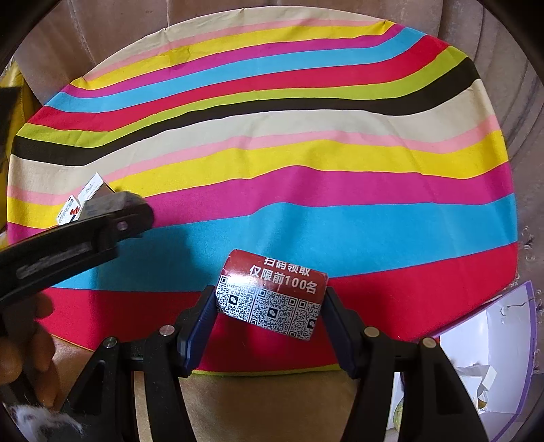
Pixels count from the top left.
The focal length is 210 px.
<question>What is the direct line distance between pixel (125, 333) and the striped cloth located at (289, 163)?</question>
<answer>I'd say 22.6cm.</answer>
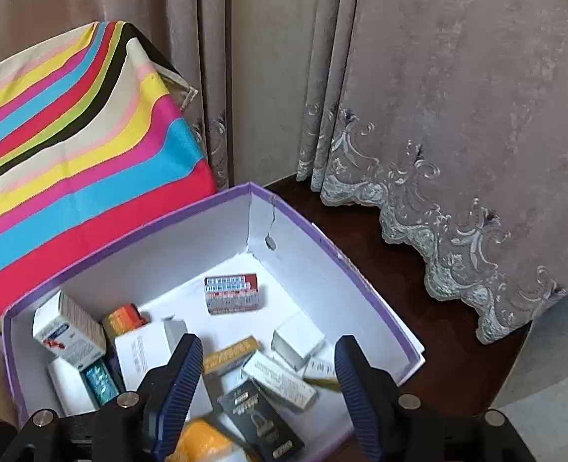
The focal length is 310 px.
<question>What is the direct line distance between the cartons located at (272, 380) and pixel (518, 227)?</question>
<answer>I'd say 70.3cm.</answer>
